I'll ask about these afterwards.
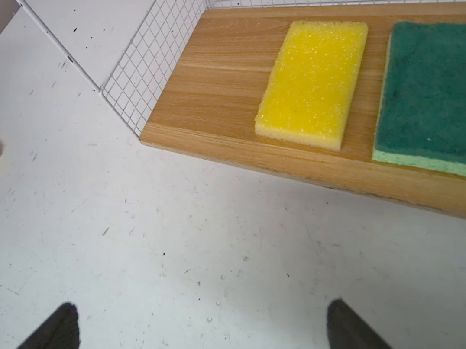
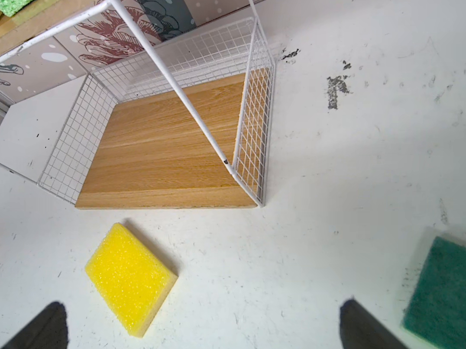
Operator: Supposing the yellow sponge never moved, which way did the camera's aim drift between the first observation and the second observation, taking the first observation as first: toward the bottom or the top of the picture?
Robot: the top
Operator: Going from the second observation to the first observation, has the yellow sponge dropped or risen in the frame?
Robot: risen
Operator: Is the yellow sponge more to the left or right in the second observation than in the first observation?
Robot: left
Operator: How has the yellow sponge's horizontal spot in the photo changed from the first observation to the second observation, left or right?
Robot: left
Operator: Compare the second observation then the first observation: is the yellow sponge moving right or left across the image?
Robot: right
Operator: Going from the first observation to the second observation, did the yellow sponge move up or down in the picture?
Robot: down
